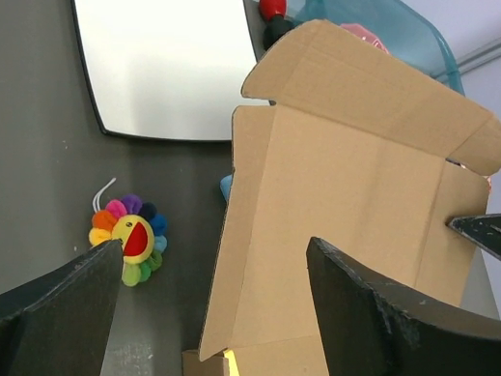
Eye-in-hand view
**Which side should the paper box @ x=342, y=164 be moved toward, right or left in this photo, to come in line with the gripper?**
left

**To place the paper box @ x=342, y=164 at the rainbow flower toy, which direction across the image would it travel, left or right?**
left

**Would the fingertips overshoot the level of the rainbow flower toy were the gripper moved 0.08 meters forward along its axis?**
no

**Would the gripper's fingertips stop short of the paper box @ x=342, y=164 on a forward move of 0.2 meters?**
no

